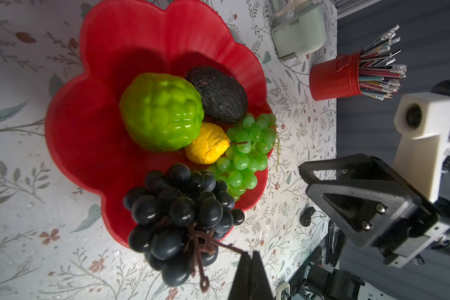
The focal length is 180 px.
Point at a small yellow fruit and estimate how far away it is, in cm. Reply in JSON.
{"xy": [209, 146], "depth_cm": 20.8}
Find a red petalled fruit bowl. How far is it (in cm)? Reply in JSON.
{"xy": [136, 39], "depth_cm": 16.6}
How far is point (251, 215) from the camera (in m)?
0.346
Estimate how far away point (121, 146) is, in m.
0.181
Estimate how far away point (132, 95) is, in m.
0.152
